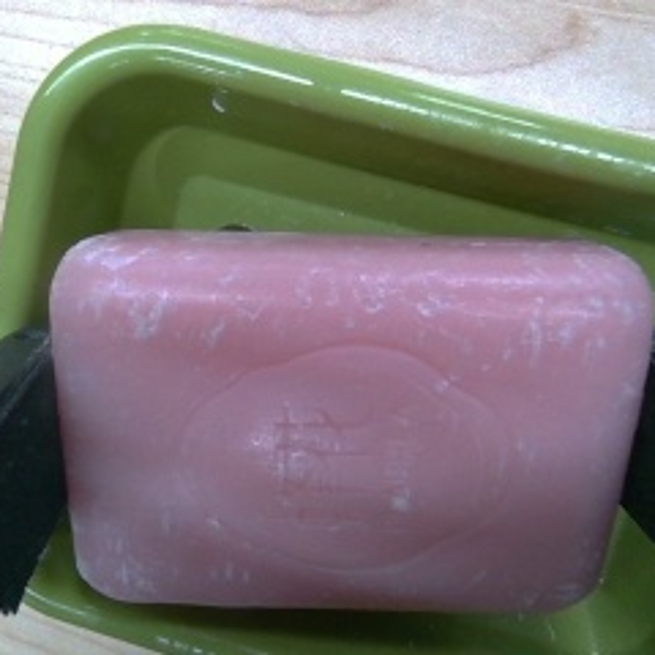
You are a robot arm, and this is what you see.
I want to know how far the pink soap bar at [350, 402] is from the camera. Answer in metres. about 0.071 metres
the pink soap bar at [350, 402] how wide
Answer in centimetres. about 4.8 centimetres
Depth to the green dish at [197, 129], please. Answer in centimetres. about 10.6 centimetres
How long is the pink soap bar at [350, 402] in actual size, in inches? about 2.8 inches
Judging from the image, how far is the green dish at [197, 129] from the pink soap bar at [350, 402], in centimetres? about 6.1 centimetres
